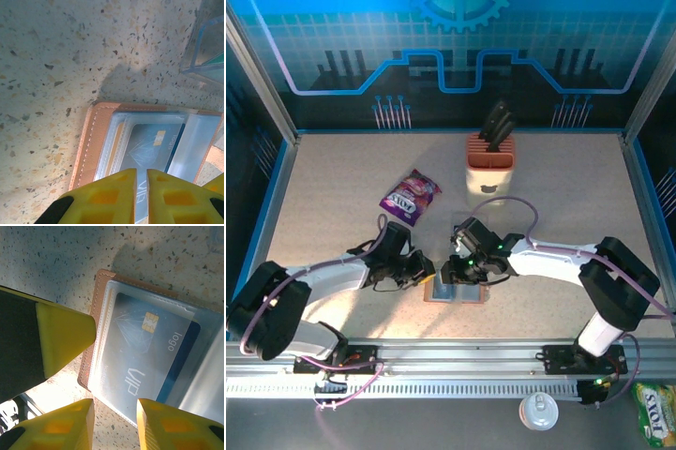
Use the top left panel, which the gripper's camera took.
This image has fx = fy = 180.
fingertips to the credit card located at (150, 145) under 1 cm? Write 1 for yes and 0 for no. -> 0
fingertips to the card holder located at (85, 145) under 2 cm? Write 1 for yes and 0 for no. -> 0
